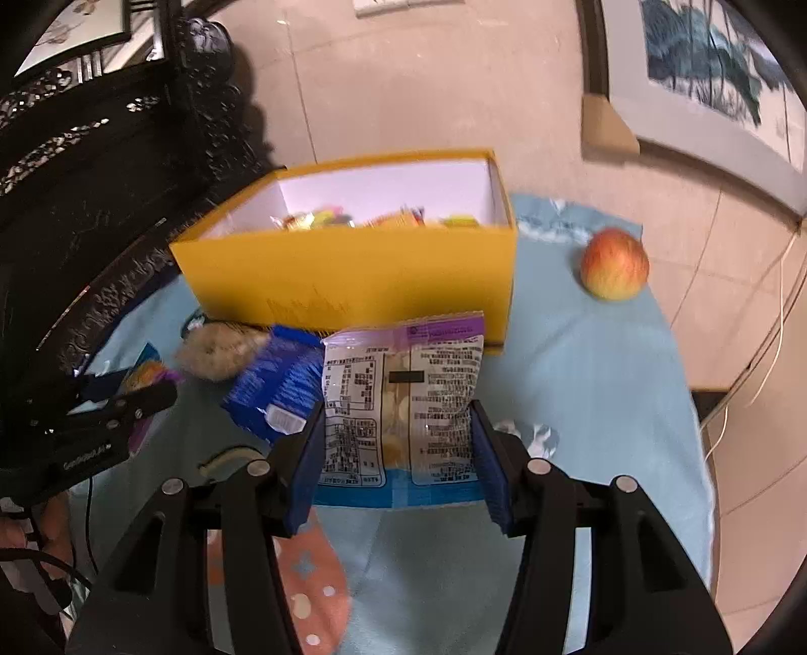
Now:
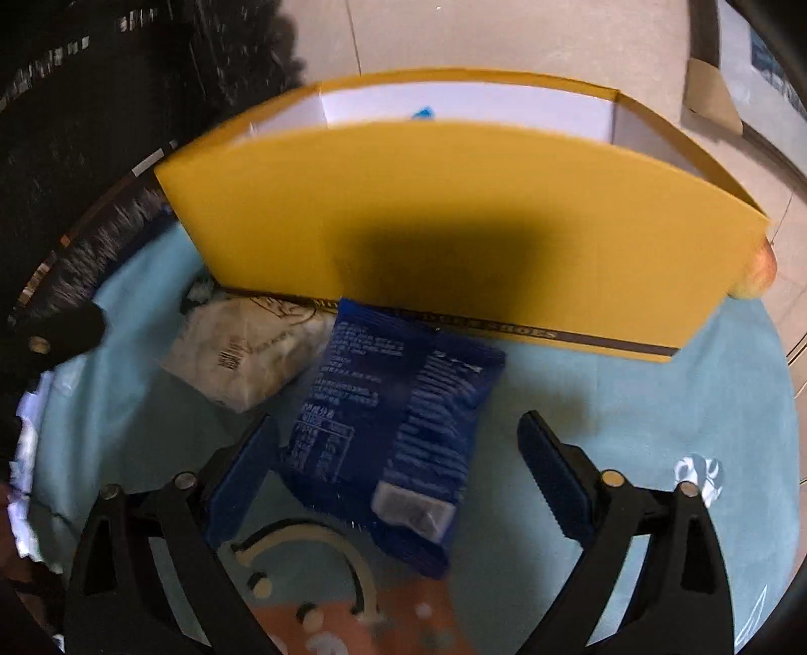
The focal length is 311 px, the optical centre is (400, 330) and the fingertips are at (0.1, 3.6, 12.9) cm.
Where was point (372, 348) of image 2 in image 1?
[283, 347]
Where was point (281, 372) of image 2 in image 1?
[238, 363]
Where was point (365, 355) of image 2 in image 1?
[277, 349]
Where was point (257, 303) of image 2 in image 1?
[229, 326]
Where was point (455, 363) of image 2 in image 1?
[322, 352]
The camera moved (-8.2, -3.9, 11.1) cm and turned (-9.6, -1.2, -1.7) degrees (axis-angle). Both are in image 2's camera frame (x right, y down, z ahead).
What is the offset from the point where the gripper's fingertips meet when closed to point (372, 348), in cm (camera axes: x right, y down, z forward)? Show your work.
In image 1: (283, 347)
Lens distortion: too large to triangulate
Estimated depth ≈ 14.5 cm
Right of the camera = (x - centre x) · depth / focal length = (372 - 400) · 14.5 / 311 = -1.3 cm
Down from the camera = (y - centre y) · depth / focal length = (348 - 330) · 14.5 / 311 = 0.8 cm
Offset = (right, down, depth) - fingertips = (-1.3, 0.8, 14.5) - (0.1, 3.6, 12.9) = (-1.4, -2.8, 1.6) cm
Between the fingers? no
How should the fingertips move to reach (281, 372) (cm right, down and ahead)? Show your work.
In image 1: (238, 363)
Lens distortion: significant, but it mostly cancels in the depth
With the camera's turn undone = (238, 363) rotated by (9.6, 1.2, 1.7) degrees = (246, 306)
Shift in y = 306 - 372 = -66 px
Pixels from centre = 306 - 330 = -24 px
Depth = (focal length · move down - pixels from centre · move ahead) / shift = (311 · (-3.9) - (-24) · 11.1) / (-66) = (-1212.9 - (-266.4)) / (-66) = -946.5 / (-66) = 14.3 cm
Right of the camera ≈ -5.8 cm
Down from the camera ≈ 2.1 cm
Offset = (right, down, depth) - fingertips = (-5.8, 2.1, 14.3) - (0.1, 3.6, 12.9) = (-5.9, -1.5, 1.4) cm
Between the fingers? no
